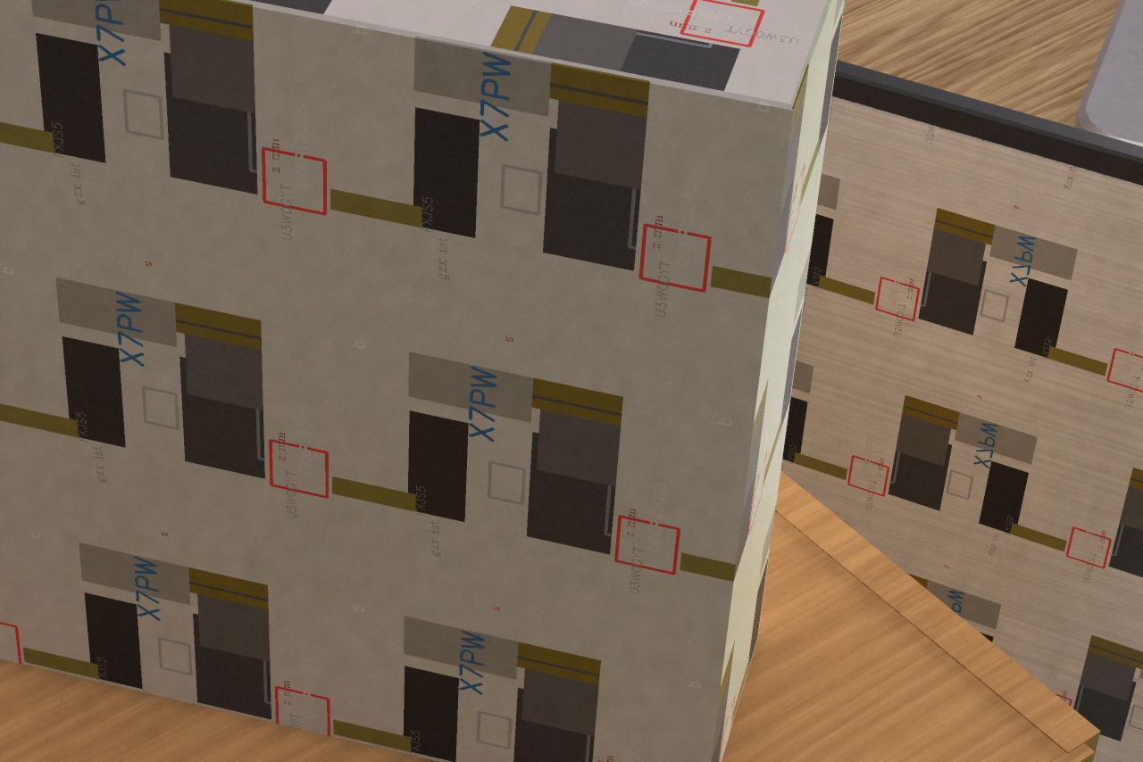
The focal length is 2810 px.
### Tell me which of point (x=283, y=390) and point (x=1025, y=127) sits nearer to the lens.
point (x=283, y=390)

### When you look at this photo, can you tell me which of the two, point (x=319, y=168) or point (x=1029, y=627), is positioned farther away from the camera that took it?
point (x=1029, y=627)

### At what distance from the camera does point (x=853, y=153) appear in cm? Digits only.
90.0

